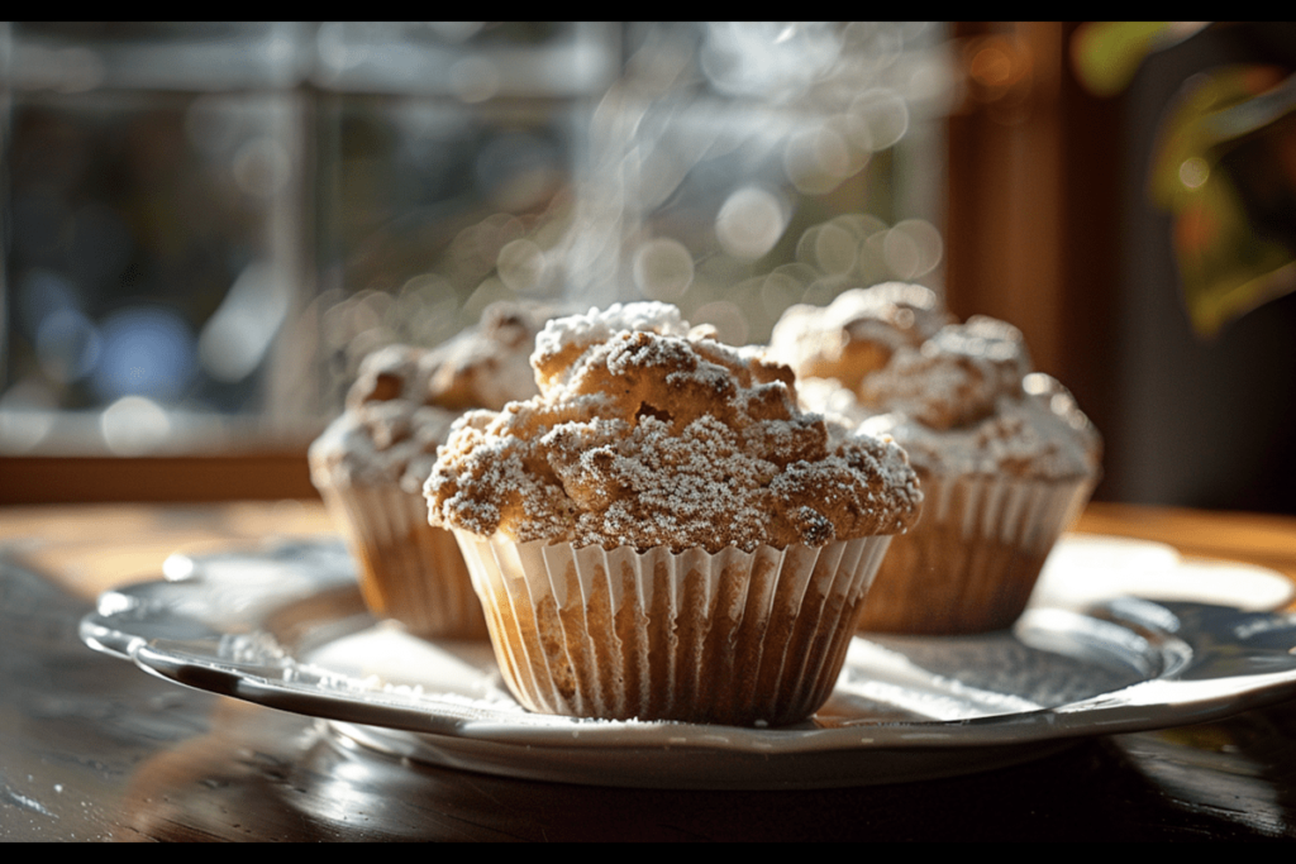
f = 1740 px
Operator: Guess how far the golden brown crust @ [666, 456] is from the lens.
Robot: 28.8 cm.
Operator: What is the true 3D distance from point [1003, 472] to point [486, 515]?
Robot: 13.0 cm.
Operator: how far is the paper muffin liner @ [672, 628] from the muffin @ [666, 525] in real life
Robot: 1.9 cm.
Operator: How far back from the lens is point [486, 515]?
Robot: 28.8 cm.
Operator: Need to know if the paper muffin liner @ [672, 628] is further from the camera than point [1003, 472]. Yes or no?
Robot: No.
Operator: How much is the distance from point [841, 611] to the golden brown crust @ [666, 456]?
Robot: 4.2 cm.
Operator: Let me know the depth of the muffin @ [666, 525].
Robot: 28.4 cm.
